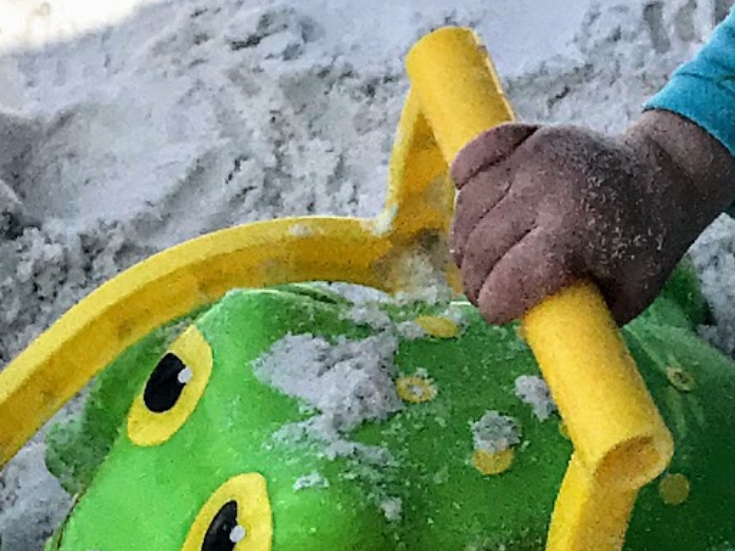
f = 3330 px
From where the picture was taken, the yellow handle is about 0.98 m away.
A gripper closing on the yellow handle needs an opening of about 0.02 m.
Lengthwise, the yellow handle comes in at around 0.14 m.
